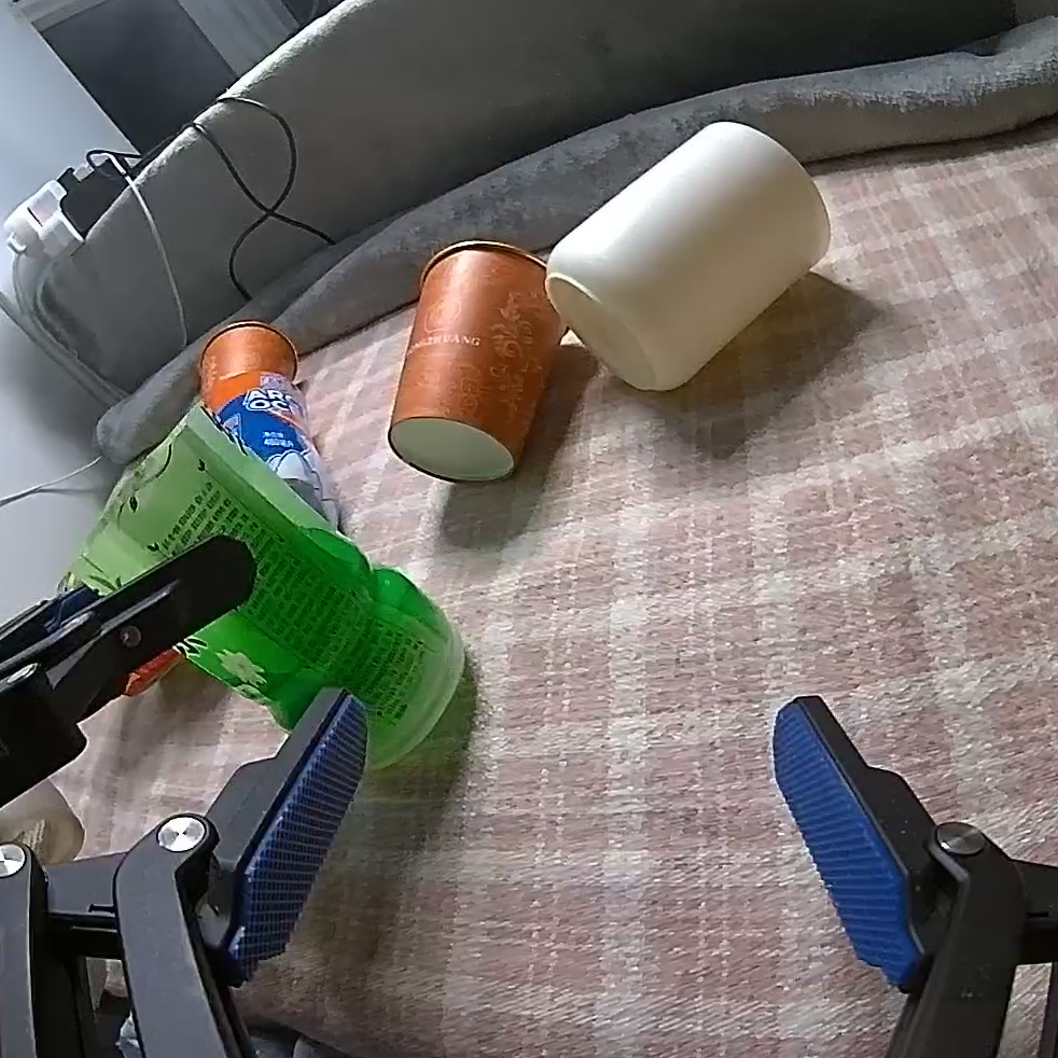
(1) To reach the white cup seen at column 688, row 253, which vertical direction in the picture must the plaid cloth seen at column 1012, row 487 travel?
Solution: up
(2) If the white cup seen at column 688, row 253 were picked up and set down at the orange paper cup seen at column 485, row 332, which way would it have moved across the image: left or right?
Solution: left
(3) Would a 11cm gap between the fingers be too small for the orange paper cup seen at column 485, row 332? Yes or no?
Solution: no
(4) So if the plaid cloth seen at column 1012, row 487 were to go to where the orange paper cup seen at column 485, row 332 is, what's that move in the camera's left/right, up/down and forward/back?
Solution: 15.9cm left, then 6.3cm up, then 8.3cm forward
